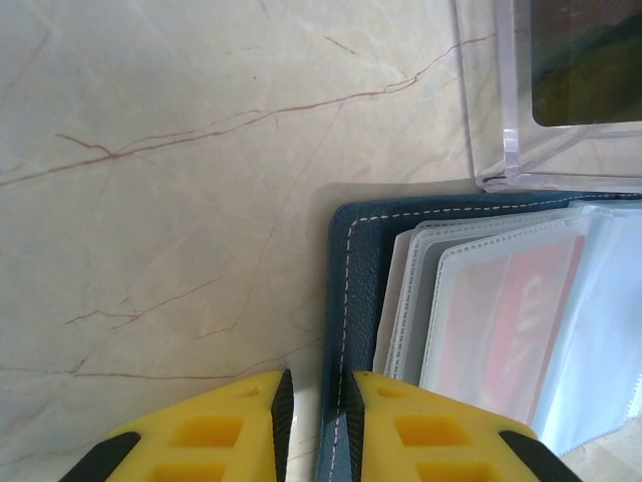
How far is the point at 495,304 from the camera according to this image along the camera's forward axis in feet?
0.330

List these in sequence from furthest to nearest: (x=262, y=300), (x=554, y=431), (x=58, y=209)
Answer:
(x=554, y=431) → (x=262, y=300) → (x=58, y=209)

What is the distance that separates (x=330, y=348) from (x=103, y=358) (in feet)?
0.153

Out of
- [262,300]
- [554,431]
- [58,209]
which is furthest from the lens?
[554,431]

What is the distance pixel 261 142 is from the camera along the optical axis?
7.2cm

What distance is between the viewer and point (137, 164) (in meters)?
0.064

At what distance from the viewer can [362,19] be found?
0.073 meters

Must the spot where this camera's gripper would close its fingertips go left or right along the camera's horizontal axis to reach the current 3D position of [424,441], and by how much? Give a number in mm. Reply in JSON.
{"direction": "right", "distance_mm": 19}

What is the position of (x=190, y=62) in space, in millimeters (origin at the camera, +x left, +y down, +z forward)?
(20, -29, 63)

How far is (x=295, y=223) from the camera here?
0.265 ft

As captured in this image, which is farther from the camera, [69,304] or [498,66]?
[498,66]

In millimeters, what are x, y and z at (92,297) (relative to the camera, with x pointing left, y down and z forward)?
(39, 10, 68)

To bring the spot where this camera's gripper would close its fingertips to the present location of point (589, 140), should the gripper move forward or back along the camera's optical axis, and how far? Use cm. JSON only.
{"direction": "forward", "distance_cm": 2.1}

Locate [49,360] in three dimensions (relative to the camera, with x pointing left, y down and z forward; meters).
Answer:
(0.046, 0.021, 0.068)

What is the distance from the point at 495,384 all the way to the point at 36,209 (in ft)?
0.383

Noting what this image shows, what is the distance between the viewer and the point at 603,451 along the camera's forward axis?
0.655 ft

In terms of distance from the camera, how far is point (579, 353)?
0.133 m

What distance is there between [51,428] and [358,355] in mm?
64

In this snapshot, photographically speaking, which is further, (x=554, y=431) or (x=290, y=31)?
(x=554, y=431)

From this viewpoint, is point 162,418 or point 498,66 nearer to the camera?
point 162,418

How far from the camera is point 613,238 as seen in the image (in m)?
0.119

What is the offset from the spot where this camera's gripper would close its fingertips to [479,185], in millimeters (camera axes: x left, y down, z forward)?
(-41, -50, 8)

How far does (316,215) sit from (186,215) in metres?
0.026

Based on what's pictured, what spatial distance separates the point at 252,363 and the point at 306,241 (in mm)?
30

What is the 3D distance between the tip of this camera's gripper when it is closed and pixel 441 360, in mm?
31

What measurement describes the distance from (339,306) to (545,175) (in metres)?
0.063

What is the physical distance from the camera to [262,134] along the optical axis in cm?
7.2
